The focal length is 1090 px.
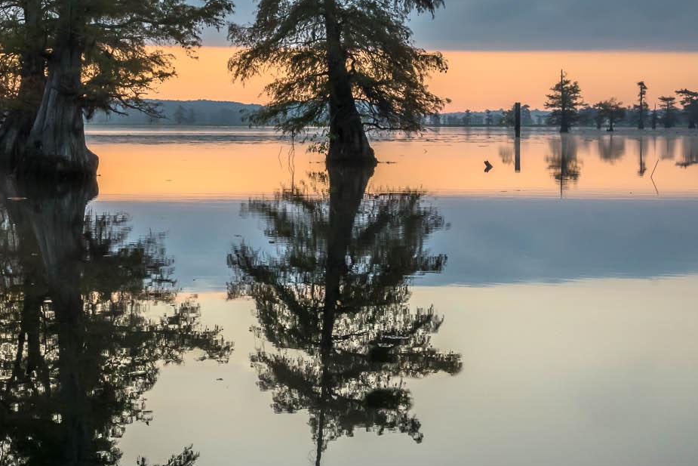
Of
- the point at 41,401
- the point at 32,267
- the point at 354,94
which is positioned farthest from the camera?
the point at 354,94

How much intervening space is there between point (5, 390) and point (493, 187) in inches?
972

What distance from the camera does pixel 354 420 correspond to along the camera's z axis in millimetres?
6803

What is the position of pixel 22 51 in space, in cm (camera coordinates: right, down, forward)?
(-1087, -602, 3513)

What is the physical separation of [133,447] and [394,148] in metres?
65.8

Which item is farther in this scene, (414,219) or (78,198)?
(78,198)

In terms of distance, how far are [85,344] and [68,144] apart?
25124 mm

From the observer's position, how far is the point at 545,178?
35.2m

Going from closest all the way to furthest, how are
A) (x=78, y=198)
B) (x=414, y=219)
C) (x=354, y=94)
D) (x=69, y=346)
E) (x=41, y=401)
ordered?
(x=41, y=401) → (x=69, y=346) → (x=414, y=219) → (x=78, y=198) → (x=354, y=94)

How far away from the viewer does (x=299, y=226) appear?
1904 centimetres

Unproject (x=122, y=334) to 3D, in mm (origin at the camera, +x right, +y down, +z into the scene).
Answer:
(-1894, 851, 9046)

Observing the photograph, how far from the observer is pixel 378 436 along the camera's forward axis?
6.48 meters

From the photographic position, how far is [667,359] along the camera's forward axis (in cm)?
883

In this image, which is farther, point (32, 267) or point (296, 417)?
point (32, 267)

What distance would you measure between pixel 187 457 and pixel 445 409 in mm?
1928

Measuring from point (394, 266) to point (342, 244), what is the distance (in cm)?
246

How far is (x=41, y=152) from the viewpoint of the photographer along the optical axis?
32.1 metres

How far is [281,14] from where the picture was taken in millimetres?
39485

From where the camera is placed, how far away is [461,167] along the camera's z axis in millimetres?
43918

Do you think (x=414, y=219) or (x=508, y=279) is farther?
(x=414, y=219)

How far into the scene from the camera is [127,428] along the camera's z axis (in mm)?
6329

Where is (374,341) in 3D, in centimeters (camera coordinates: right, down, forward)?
(20, 89, 920)

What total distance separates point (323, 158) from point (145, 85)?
1569 centimetres
